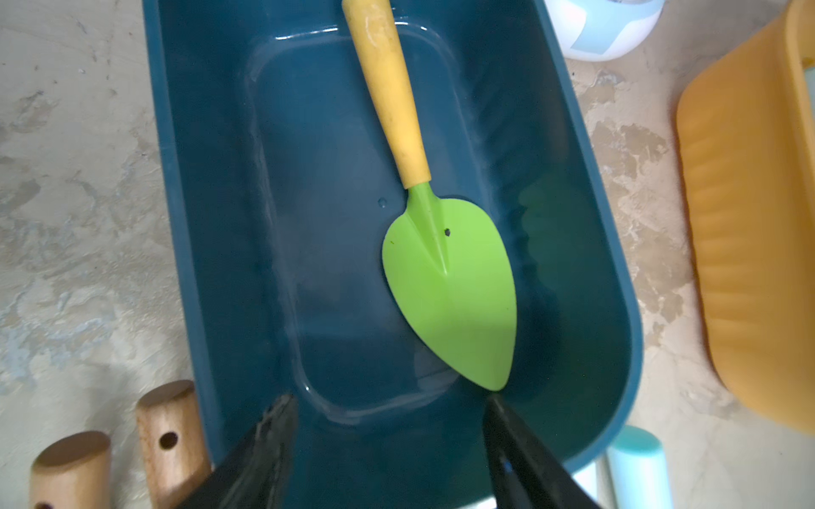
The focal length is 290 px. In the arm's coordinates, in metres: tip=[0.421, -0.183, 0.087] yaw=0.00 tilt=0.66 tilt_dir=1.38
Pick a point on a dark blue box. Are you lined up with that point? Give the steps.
Dark blue box: at (176, 221)
Spot straight below the gripper: (380, 366)
Gap right in the picture: about -0.077 m
Gap up in the picture: about 0.059 m
Picture right, in the arm's axes = (cos(yaw), sin(yaw)) = (cos(0.00), sin(0.00)) = (1.000, 0.000)
Picture up, in the arm's axes = (-sin(yaw), cos(yaw)) = (0.000, 1.000)
Move = gap right * picture right + gap up * picture up = -0.077 * (1.000, 0.000) + 0.059 * (0.000, 1.000) = (-0.077, 0.059) m
Goal = tip + move = (0.421, -0.183) + (-0.077, 0.059) = (0.344, -0.124) m
Distance to move = sqrt((-0.077)^2 + 0.059^2) = 0.097 m
Lined up (within 0.02 m)? 0.097 >= 0.02, so no
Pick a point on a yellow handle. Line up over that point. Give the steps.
Yellow handle: at (391, 98)
Spot straight below the gripper: (380, 366)
Gap right in the picture: about 0.001 m
Gap up in the picture: about 0.129 m
Picture right, in the arm's axes = (cos(yaw), sin(yaw)) = (cos(0.00), sin(0.00)) = (1.000, 0.000)
Picture up, in the arm's axes = (-sin(yaw), cos(yaw)) = (0.000, 1.000)
Move = gap right * picture right + gap up * picture up = 0.001 * (1.000, 0.000) + 0.129 * (0.000, 1.000) = (0.001, 0.129) m
Goal = tip + move = (0.421, -0.183) + (0.001, 0.129) = (0.422, -0.054) m
Distance to move = sqrt(0.001^2 + 0.129^2) = 0.129 m
Lined up to begin with (within 0.02 m)? 0.129 >= 0.02, so no
